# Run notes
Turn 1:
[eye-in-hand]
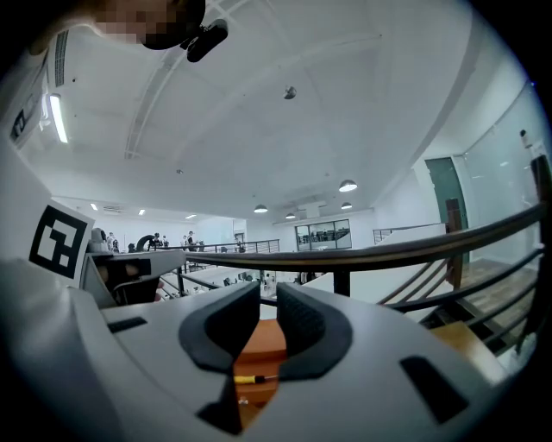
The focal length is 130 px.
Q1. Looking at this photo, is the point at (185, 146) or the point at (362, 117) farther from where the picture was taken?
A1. the point at (185, 146)

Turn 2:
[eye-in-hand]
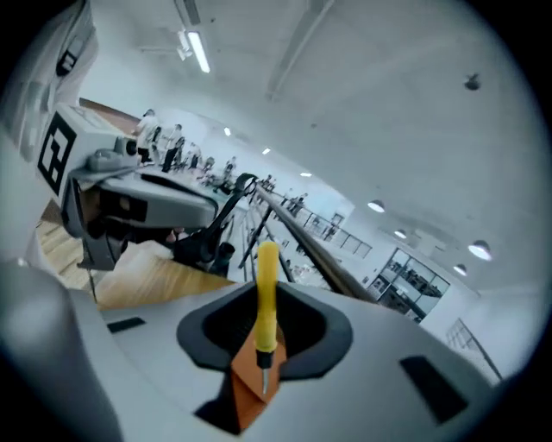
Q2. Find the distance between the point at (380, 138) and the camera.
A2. 7 feet

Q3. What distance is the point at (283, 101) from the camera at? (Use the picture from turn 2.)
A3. 8 feet

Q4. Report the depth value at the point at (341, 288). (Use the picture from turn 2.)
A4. 1 foot

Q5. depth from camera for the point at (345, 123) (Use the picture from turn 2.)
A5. 7 feet

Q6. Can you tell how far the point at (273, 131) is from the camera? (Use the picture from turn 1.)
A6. 8 feet

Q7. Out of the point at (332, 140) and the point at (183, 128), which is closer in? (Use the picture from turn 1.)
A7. the point at (183, 128)

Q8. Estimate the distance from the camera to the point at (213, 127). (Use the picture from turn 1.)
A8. 7 feet

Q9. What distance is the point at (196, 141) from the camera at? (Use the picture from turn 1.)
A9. 8 feet

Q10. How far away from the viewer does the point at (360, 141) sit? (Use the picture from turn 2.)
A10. 8 feet

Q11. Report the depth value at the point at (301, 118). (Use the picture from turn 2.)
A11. 9 feet

